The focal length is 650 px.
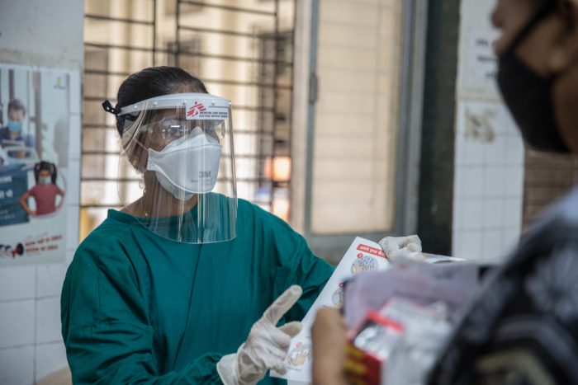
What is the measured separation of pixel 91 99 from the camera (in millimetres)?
2771

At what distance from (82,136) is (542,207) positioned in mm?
2903

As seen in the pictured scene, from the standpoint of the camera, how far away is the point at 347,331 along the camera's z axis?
2.90ft

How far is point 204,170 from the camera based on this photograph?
5.64 feet

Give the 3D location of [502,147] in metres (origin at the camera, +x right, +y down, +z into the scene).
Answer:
(1.25, -0.26, 3.82)

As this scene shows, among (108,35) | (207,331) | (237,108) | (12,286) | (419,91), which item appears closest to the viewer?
(207,331)

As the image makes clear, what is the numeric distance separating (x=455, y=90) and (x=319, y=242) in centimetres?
111

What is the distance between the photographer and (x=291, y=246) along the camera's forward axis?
1.80 m

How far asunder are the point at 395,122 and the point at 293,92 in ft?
2.25

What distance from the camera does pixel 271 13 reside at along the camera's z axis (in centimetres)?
335

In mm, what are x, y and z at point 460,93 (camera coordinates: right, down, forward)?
(934, -540, 3561)

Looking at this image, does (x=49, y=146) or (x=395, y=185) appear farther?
(x=395, y=185)

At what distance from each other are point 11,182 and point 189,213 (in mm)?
1010

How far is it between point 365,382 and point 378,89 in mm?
2922

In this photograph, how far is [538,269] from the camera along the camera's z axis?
61 cm

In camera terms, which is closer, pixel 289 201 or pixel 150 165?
pixel 150 165

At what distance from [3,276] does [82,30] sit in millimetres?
984

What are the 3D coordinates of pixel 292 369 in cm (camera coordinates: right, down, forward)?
(1, 38, 141)

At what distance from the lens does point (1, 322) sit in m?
2.43

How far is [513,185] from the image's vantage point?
3.92m

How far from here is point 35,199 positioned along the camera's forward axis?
245 cm

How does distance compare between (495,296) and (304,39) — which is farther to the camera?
(304,39)

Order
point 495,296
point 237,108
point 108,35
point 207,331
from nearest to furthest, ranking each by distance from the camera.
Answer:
point 495,296
point 207,331
point 237,108
point 108,35
